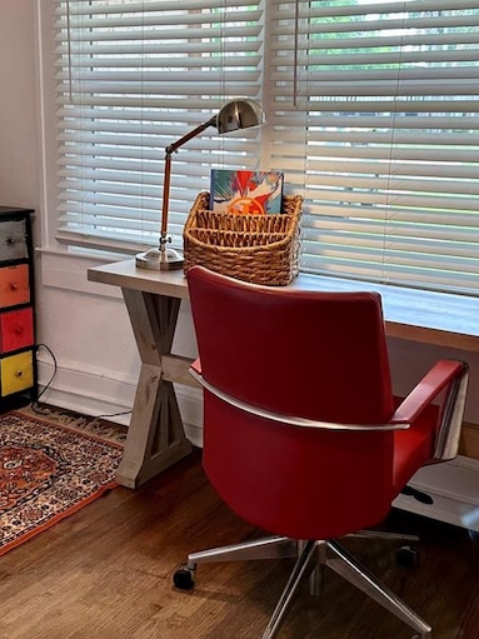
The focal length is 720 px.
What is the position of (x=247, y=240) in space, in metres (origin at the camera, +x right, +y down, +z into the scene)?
(0.02, -0.24, 2.21)

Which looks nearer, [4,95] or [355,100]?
[355,100]

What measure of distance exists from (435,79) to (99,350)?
5.76ft

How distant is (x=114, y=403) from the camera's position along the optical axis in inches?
122

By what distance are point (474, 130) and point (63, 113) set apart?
168 centimetres

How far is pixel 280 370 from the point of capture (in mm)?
1522

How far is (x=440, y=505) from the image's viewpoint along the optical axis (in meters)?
2.40

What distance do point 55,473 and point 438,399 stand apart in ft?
4.50

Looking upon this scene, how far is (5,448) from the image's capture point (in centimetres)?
280

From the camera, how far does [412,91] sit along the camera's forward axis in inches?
85.4

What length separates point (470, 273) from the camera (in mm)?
2180

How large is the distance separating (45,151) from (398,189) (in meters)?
1.55

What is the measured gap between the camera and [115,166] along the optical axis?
284 centimetres

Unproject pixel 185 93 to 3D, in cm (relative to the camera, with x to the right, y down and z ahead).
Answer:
(-20, -84, 262)

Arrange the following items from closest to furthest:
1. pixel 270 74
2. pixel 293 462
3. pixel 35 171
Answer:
pixel 293 462
pixel 270 74
pixel 35 171

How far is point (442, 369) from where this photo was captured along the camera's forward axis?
1.75 metres

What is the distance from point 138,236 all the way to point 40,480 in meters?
0.98

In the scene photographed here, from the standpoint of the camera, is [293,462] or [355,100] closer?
[293,462]

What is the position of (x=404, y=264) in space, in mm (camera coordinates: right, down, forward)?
(530, -178, 2296)

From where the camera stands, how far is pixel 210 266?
218 centimetres

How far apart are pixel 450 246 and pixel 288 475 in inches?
38.5

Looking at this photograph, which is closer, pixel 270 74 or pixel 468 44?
pixel 468 44

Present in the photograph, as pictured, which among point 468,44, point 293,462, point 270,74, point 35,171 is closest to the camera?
point 293,462
